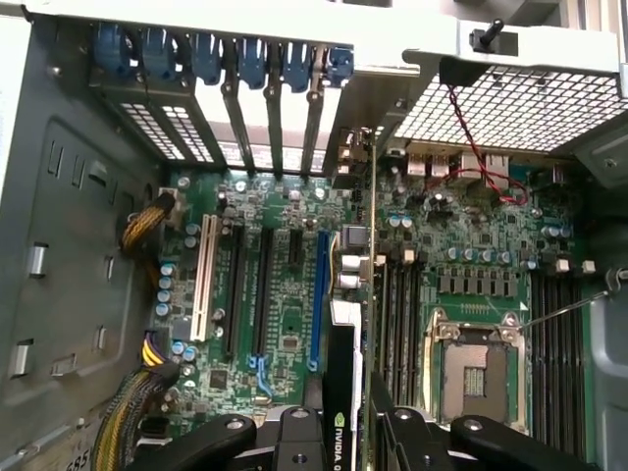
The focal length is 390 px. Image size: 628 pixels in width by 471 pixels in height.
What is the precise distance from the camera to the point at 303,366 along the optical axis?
271mm

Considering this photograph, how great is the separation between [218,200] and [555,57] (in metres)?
0.216

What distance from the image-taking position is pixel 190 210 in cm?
28.0

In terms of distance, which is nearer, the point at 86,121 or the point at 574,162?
the point at 86,121

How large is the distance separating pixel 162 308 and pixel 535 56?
25.1 cm

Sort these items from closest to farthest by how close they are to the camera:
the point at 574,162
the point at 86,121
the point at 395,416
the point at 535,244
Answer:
the point at 395,416, the point at 86,121, the point at 574,162, the point at 535,244

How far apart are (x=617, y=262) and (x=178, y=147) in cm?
31.3

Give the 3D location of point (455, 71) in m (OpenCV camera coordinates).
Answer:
(0.059, -0.070, 0.159)

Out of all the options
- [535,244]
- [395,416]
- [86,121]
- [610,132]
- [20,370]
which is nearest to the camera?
[395,416]

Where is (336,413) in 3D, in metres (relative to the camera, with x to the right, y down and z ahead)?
(0.007, 0.052, 0.115)

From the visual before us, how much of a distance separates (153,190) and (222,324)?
105mm

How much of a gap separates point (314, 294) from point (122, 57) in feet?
0.598

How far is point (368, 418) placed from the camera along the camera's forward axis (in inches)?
4.35

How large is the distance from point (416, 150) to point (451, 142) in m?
0.025

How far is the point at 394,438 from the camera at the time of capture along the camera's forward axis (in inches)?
3.42

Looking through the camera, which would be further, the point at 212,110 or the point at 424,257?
the point at 424,257

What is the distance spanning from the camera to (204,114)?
0.199 meters

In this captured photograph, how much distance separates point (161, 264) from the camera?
273 mm

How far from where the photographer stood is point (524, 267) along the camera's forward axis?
0.290m

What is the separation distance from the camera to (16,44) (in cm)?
13.7

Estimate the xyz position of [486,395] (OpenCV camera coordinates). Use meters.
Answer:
(0.124, 0.112, 0.275)

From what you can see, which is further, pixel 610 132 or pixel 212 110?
pixel 610 132

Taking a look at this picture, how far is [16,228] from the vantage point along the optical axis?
0.139 meters
